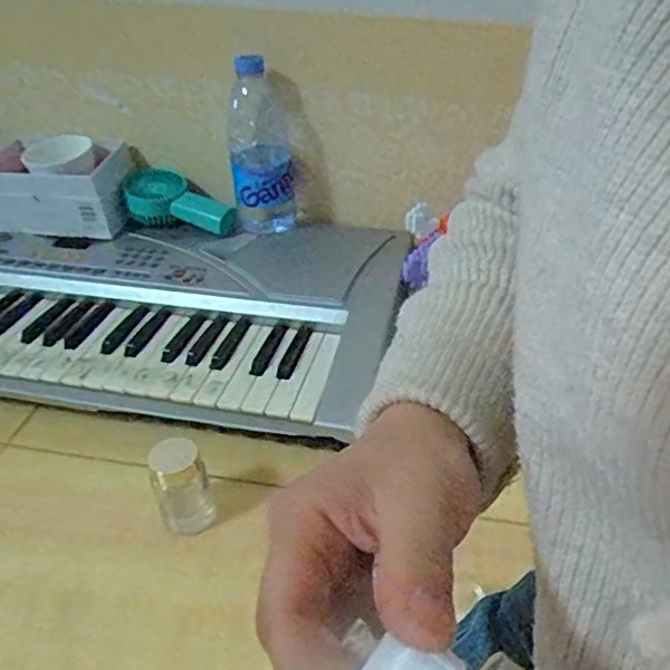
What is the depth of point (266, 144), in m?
0.723
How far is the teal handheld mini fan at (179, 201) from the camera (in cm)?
81.5
